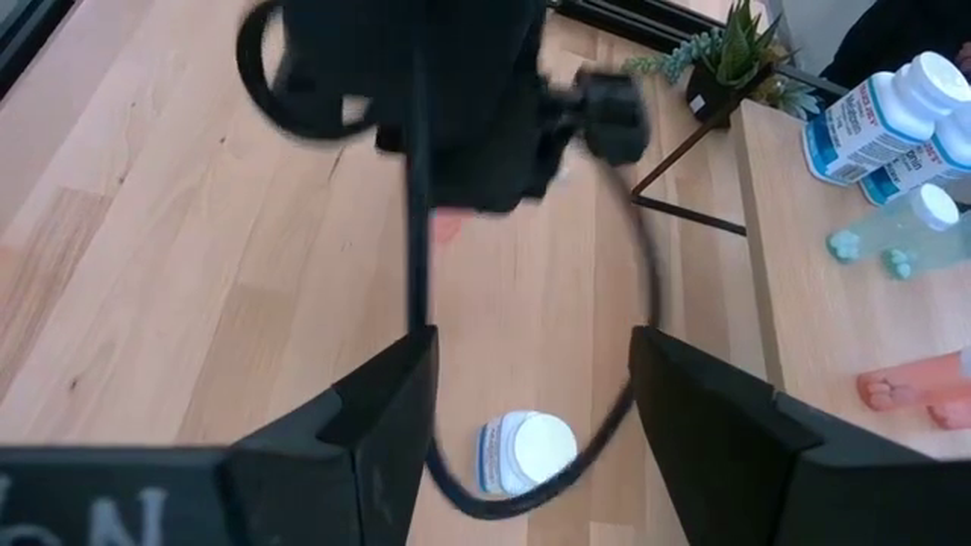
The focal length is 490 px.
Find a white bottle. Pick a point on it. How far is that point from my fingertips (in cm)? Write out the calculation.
Where the fingertips would meet: at (530, 350), depth ≈ 10.9 cm
White bottle: at (877, 122), depth ≈ 31.0 cm
Ahead = object depth − fingertip depth = 31.0 − 10.9 = 20.1 cm
Right of the fingertips ≈ 24.3 cm
Down from the fingertips ≈ -11.1 cm
Total distance = √(ahead² + right² + down²) = √(20.1² + 24.3² + (-11.1)²) = 33.4 cm
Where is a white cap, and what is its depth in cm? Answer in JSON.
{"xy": [935, 210], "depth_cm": 27.1}
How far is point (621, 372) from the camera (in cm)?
41.0
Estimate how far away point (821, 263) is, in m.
0.317
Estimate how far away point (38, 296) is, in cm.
30.8
